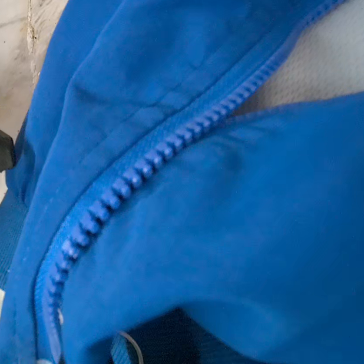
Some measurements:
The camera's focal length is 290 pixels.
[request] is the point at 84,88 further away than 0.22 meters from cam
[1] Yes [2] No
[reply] [2] No
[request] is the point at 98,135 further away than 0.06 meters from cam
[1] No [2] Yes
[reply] [2] Yes
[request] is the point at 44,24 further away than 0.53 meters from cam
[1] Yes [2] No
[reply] [2] No
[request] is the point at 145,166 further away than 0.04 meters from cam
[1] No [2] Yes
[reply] [2] Yes
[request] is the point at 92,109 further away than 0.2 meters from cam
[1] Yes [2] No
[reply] [2] No
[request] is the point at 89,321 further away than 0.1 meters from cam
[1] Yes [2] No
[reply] [2] No
